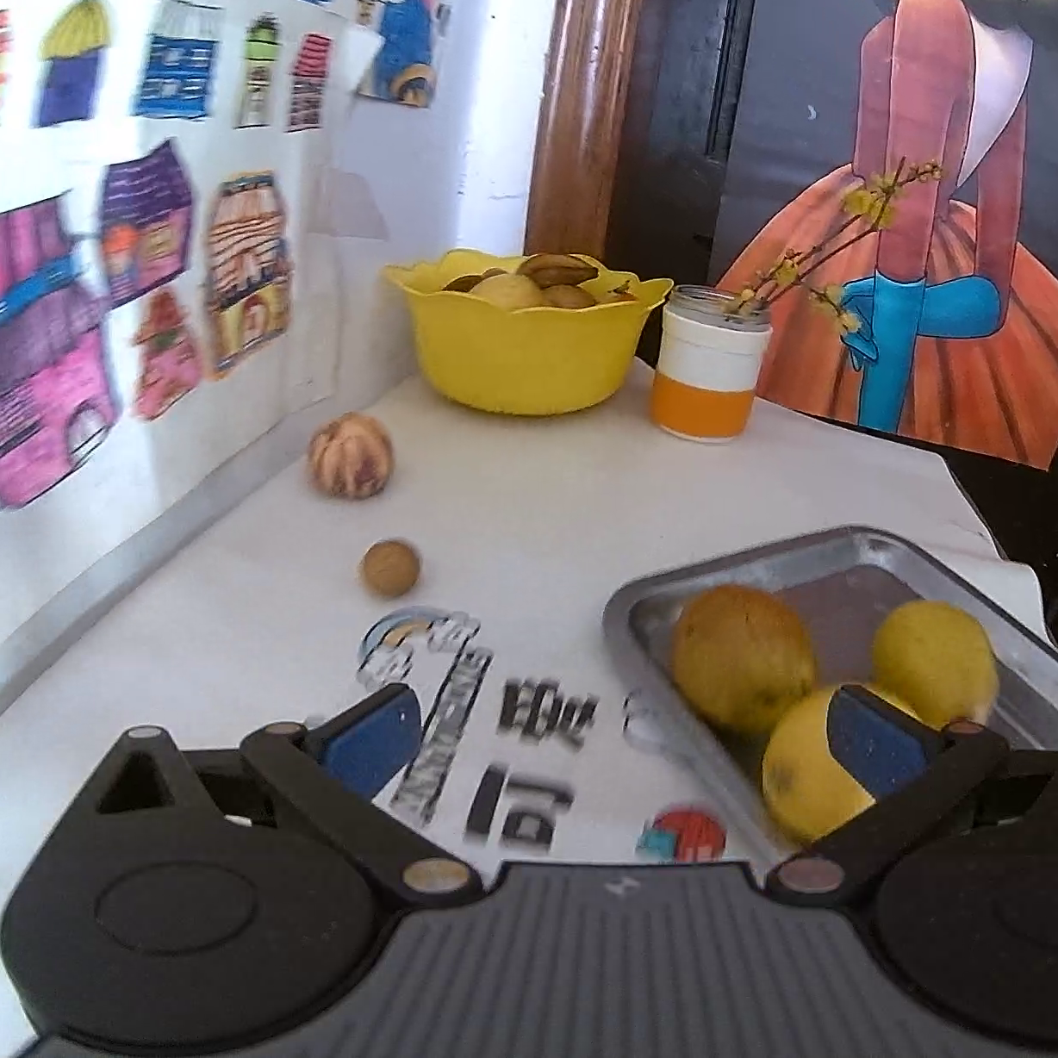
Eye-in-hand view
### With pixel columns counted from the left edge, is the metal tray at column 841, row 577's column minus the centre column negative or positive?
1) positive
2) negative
1) positive

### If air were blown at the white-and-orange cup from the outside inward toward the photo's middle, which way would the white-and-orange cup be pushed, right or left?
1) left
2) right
1) left

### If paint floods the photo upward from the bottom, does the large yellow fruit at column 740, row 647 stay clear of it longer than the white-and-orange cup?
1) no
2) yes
1) no

